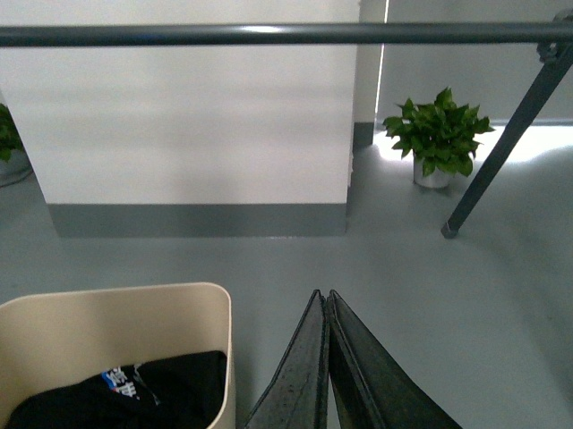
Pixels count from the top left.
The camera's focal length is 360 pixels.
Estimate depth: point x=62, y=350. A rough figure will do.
Approximately 0.60 meters.

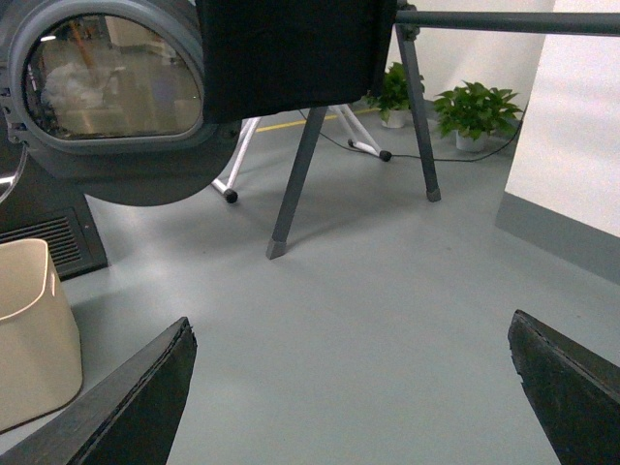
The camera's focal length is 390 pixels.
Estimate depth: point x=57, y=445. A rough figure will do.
Approximately 0.06 meters.

